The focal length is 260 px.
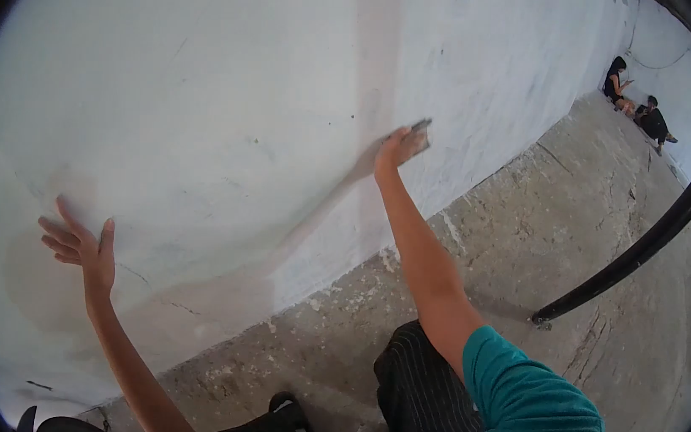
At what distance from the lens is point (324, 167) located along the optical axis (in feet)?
1.461

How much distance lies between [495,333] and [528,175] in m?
1.240

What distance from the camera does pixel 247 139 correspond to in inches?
12.79

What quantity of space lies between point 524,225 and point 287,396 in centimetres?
113.1

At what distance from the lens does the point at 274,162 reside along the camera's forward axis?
1.255ft

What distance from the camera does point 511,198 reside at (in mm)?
1022

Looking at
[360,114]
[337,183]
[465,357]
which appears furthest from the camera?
[337,183]

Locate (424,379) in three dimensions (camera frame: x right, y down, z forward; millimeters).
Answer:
(103, 214, 280)

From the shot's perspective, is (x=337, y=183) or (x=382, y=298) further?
(x=382, y=298)

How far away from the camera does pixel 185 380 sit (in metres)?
0.630

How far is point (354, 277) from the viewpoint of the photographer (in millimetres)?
864

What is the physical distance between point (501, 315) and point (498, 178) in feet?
2.115

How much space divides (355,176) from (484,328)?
0.368 m

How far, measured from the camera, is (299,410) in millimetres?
618

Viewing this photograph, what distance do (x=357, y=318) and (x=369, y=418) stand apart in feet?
1.091

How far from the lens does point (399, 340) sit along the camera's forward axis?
12.77 inches

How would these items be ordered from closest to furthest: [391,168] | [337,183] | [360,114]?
[360,114], [391,168], [337,183]

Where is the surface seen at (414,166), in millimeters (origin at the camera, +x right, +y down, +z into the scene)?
(169, -122, 615)

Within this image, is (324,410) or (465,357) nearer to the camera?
(465,357)

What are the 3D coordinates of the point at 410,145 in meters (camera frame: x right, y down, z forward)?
(0.138, -0.151, 0.529)

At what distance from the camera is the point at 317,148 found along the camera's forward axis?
0.407 meters

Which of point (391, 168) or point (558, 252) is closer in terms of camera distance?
point (391, 168)

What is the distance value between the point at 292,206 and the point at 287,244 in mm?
117
